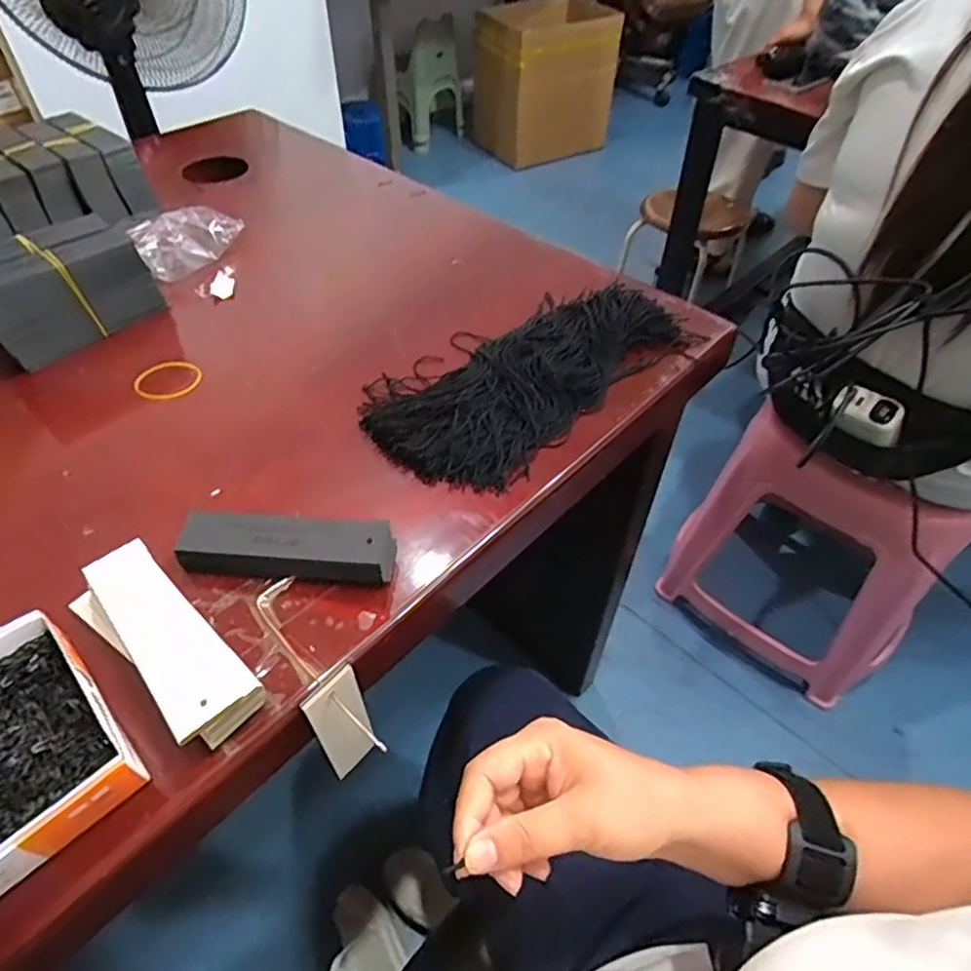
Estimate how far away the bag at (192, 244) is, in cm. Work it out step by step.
Edges: (148, 268), (241, 219)
Real size ≈ 10.7 cm
Size in the image = sqrt((241 - 148)^2 + (268 - 219)^2) = 105 px
Focal length ≈ 620 px
Distance from the camera = focal length * real size / size in the image = 620 * 10.7 / 105 = 63.2 cm
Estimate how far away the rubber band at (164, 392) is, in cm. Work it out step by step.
Edges: (132, 386), (203, 375)
Real size ≈ 5.8 cm
Size in the image = sqrt((203 - 132)^2 + (386 - 375)^2) = 72 px
Distance from the camera = focal length * real size / size in the image = 620 * 5.8 / 72 = 49.9 cm
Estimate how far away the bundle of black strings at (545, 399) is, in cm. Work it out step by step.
Edges: (388, 460), (676, 318)
Real size ≈ 25.8 cm
Size in the image = sqrt((676 - 388)^2 + (460 - 318)^2) = 321 px
Distance from the camera = focal length * real size / size in the image = 620 * 25.8 / 321 = 49.8 cm
